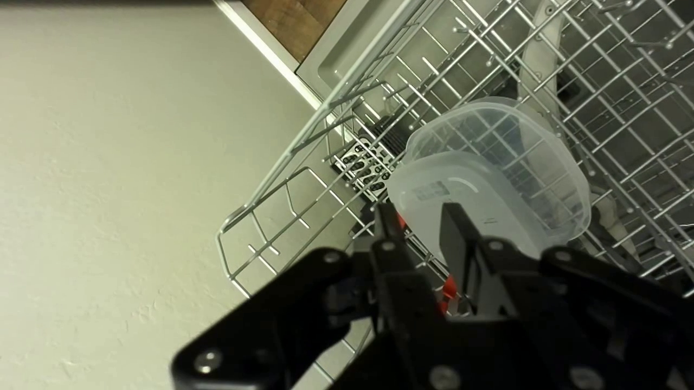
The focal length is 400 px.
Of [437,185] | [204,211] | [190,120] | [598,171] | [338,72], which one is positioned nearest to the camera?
[437,185]

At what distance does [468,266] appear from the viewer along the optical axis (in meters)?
0.14

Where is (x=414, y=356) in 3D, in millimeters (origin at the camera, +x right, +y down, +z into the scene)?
(12, 30, 74)

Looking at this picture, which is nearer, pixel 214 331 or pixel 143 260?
pixel 214 331

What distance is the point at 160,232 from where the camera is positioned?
53.2 cm

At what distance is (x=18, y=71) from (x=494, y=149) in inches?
25.23

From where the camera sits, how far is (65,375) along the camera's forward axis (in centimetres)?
38.0

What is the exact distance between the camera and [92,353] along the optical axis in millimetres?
404

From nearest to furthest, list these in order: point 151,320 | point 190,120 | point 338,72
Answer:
point 151,320, point 190,120, point 338,72

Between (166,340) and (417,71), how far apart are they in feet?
1.92

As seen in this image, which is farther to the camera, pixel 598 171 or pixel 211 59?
pixel 211 59

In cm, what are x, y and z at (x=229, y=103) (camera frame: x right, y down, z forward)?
(-24.2, -18.6, 80.3)

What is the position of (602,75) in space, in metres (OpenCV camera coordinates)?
(0.246, -0.118, 0.387)

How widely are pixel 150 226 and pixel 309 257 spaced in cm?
48.1

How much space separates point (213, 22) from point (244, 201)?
1.819 feet

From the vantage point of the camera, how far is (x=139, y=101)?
65.6 centimetres

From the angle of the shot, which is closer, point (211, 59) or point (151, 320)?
point (151, 320)

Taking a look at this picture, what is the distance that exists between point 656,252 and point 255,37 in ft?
3.14

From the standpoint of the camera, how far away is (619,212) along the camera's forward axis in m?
0.42

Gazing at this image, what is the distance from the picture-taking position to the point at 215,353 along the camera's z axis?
84mm

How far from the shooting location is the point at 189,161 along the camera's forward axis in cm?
64.2

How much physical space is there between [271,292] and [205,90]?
763 mm

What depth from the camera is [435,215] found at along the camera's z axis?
375 millimetres
